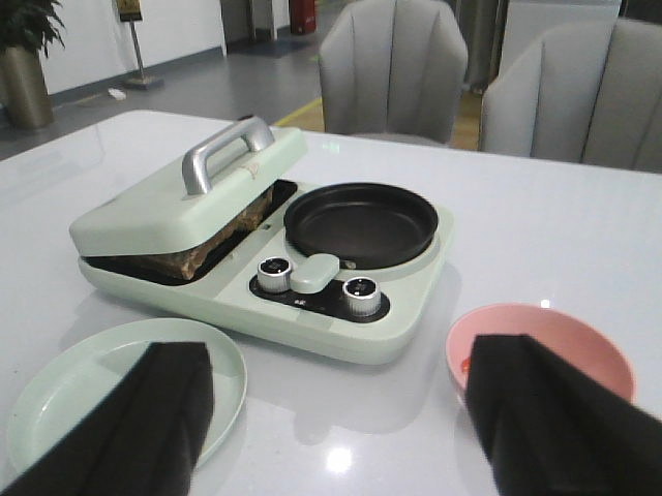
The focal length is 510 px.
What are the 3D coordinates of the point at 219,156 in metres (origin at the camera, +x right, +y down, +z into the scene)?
(-0.122, -0.090, 0.573)

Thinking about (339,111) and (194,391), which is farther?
(339,111)

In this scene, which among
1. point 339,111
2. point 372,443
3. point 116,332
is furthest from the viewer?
point 339,111

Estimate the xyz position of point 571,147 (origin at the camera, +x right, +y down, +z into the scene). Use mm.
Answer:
(591, -216, 1248)

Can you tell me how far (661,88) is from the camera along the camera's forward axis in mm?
1106

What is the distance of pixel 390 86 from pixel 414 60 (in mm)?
120

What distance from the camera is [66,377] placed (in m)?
0.449

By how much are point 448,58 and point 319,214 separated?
1.226m

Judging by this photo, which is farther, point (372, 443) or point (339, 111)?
point (339, 111)

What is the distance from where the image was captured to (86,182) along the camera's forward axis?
2.707 ft

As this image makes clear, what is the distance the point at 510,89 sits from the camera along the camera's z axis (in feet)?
3.960

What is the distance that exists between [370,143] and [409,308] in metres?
0.557

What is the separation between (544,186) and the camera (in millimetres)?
770

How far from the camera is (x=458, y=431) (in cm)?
40.1

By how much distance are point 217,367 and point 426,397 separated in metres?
0.185

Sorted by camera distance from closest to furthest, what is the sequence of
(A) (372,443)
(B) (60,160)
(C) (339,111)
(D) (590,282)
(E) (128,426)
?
(E) (128,426), (A) (372,443), (D) (590,282), (B) (60,160), (C) (339,111)

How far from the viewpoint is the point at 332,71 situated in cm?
170.9

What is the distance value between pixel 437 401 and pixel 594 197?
1.532ft

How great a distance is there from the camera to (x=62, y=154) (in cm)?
93.2

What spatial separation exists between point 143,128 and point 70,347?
0.652 meters

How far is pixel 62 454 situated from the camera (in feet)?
0.237

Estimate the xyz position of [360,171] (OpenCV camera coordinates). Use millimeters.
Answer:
(53, -107, 837)
